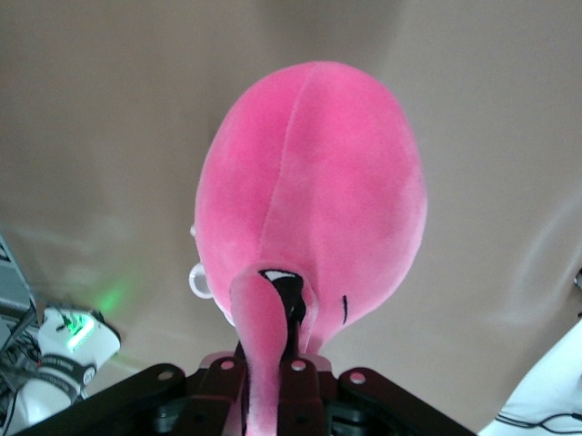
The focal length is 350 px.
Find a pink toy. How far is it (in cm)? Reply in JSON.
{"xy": [312, 197], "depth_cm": 15.3}
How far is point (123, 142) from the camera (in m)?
0.578
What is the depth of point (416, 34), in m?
0.395
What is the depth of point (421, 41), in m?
0.398
